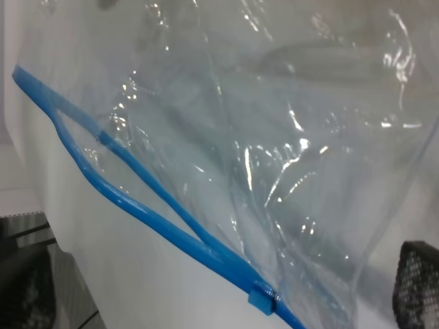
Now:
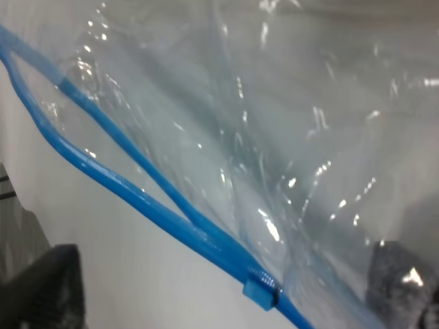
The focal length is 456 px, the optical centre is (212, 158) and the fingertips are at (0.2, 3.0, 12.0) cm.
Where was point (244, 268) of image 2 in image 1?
[249, 281]
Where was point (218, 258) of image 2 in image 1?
[228, 272]
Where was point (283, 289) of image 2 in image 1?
[279, 295]
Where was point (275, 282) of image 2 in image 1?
[272, 290]
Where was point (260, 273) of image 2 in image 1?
[262, 284]
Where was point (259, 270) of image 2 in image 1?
[260, 281]
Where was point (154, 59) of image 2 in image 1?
[175, 114]
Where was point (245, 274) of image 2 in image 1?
[249, 285]
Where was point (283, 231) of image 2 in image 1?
[272, 243]
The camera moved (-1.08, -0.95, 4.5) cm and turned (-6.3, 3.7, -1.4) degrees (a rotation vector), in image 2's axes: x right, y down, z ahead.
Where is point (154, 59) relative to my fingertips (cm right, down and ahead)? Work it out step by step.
Match in image 1: (175, 114)
Lens distortion: small
With the camera's turn undone = (175, 114) rotated by (6.3, -3.7, 1.4) degrees = (146, 61)
Shift in x = 146 - 154 = -8 px, too small to triangulate
Depth: about 22.2 cm
Right of the camera = (x - centre x) * depth / focal length = (154 - 212) * 22.2 / 456 = -2.8 cm
Down from the camera = (y - centre y) * depth / focal length = (59 - 158) * 22.2 / 456 = -4.8 cm
Offset = (right, down, depth) - fingertips = (-2.8, -4.8, 22.2) - (0.2, 3.0, 12.0) = (-3.0, -7.8, 10.2) cm
Would closing now pinch that exact spot? no
